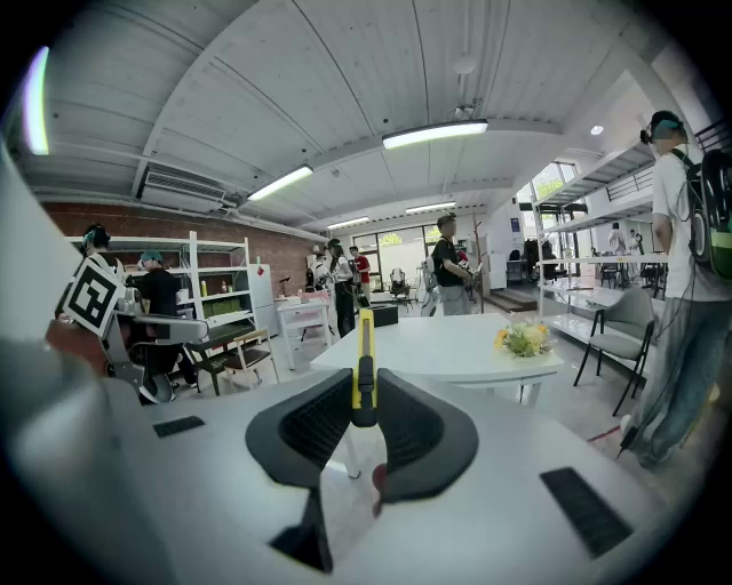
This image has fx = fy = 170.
Estimate how far from the lens the spot at (264, 245) is. Roughly 3.95 metres from the viewpoint.
Estimate how far from the lens the spot at (347, 358) is. Roughly 0.61 metres from the viewpoint.
Estimate how far from the lens the spot at (230, 320) is. Roughly 2.45 metres from the viewpoint.
Estimate how far from the lens the spot at (483, 331) is. Roughly 0.66 metres from the viewpoint.
